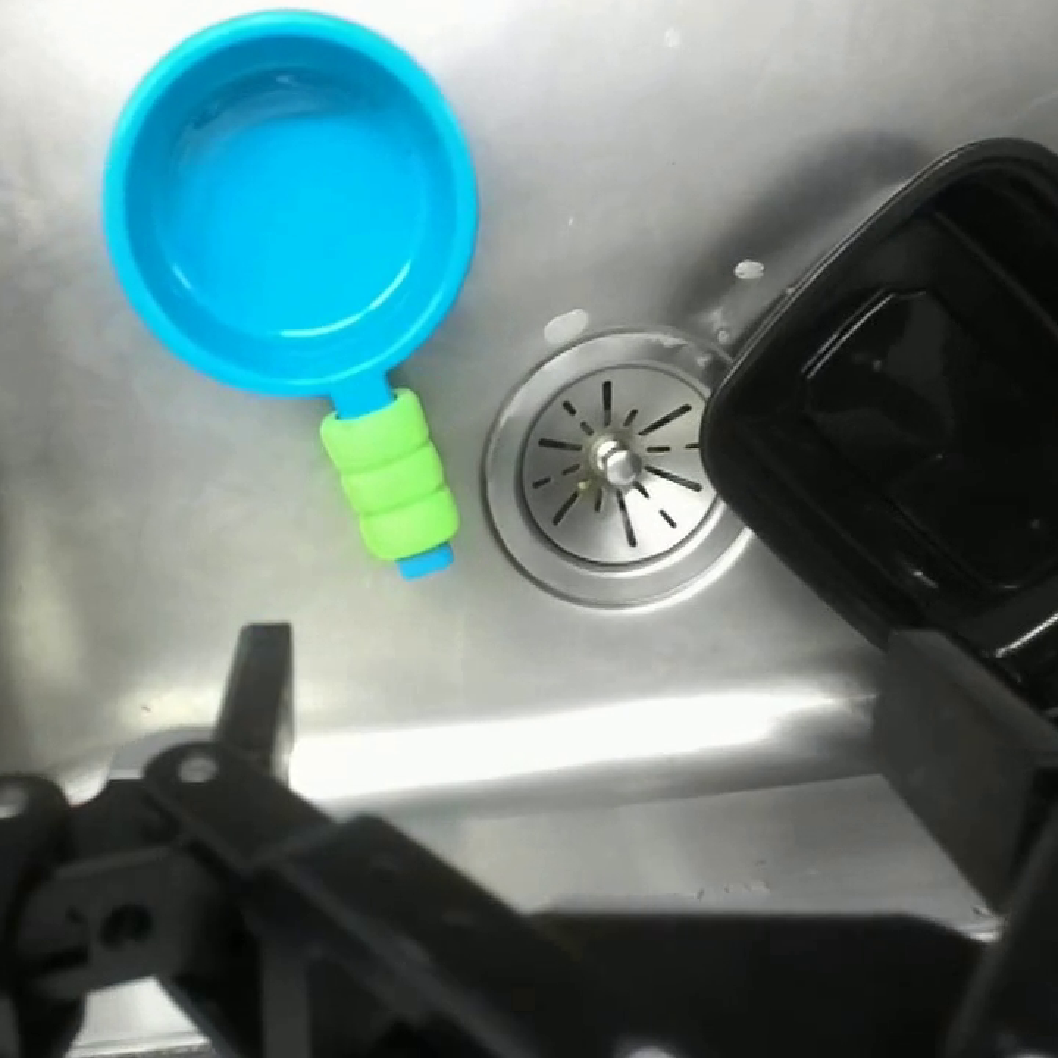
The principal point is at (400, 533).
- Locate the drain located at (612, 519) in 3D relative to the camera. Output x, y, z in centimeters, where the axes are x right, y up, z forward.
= (8.7, 0.6, 42.8)
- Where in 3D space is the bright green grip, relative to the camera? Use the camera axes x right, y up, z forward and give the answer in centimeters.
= (-0.3, 2.8, 37.1)
